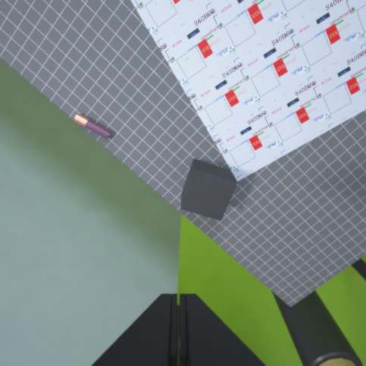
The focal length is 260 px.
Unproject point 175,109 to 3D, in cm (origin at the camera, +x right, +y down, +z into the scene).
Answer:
(-0.9, -8.9, 30.9)

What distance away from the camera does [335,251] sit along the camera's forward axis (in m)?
0.37

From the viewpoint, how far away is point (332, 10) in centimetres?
27.2

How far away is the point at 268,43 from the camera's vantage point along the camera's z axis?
0.28m

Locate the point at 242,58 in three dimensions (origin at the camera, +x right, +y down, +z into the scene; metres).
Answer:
(0.067, -0.140, 0.289)

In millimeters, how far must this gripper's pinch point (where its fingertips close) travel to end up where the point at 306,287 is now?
369

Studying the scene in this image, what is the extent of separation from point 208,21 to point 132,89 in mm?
110

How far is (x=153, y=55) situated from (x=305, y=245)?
0.32m

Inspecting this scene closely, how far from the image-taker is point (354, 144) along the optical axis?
319mm

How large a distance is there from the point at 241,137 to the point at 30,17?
10.72 inches

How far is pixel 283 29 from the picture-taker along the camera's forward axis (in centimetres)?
27.9

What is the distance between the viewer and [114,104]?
1.011 ft

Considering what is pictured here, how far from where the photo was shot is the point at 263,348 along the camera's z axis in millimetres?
1614

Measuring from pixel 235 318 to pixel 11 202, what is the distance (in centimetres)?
142.9

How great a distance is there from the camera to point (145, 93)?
11.93 inches

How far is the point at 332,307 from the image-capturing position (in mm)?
1497

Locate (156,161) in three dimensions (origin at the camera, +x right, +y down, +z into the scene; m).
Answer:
(-0.034, -0.027, 0.331)

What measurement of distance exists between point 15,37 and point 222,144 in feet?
0.87

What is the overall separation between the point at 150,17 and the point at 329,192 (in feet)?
1.00
